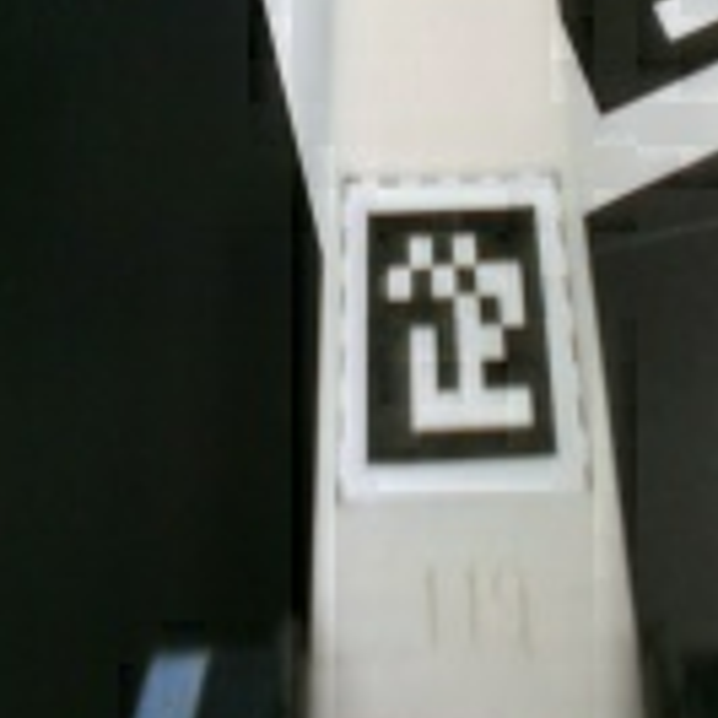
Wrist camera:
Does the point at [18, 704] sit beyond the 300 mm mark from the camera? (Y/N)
N

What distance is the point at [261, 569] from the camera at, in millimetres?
I'd say 117 mm.

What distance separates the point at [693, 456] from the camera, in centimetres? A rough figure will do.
I'd say 12 cm.

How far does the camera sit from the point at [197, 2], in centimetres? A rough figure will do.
The point at [197, 2] sits about 16 cm away.

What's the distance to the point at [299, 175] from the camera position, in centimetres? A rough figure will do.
Roughly 14 cm from the viewpoint.

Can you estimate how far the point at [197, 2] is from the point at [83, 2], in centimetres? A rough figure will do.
I get 2 cm.

